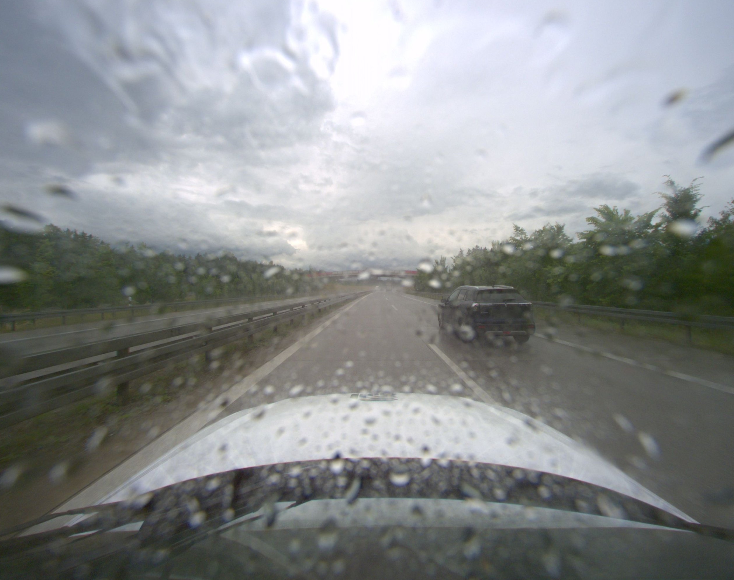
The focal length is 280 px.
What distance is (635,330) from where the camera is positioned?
31.7ft

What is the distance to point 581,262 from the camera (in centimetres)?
1473

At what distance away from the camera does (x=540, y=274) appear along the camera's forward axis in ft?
61.0

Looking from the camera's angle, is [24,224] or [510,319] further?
[24,224]

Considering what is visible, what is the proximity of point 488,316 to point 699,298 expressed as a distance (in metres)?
11.1

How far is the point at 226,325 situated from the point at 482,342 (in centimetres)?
537

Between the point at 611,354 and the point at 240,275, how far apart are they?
136 feet

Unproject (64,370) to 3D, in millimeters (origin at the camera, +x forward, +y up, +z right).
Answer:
(3513, -975, -3696)

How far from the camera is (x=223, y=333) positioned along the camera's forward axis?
5662mm

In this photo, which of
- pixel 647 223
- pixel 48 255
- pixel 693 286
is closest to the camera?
pixel 693 286

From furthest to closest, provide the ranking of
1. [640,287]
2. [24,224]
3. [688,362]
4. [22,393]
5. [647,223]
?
[24,224] → [647,223] → [640,287] → [688,362] → [22,393]

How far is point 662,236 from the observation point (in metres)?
11.0

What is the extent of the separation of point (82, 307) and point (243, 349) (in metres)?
18.5

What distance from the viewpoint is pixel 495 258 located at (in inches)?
1099

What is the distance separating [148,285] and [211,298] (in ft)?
28.5

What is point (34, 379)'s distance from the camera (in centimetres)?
320

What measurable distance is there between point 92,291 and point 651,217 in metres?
32.1

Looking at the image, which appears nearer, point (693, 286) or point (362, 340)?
point (362, 340)

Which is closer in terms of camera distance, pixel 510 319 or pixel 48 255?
pixel 510 319

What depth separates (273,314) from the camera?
9.81m

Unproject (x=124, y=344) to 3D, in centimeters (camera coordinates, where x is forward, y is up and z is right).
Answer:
(382, -71, -324)

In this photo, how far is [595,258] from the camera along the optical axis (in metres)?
14.6

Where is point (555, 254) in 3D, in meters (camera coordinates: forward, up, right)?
(18.35, 2.31, 12.29)
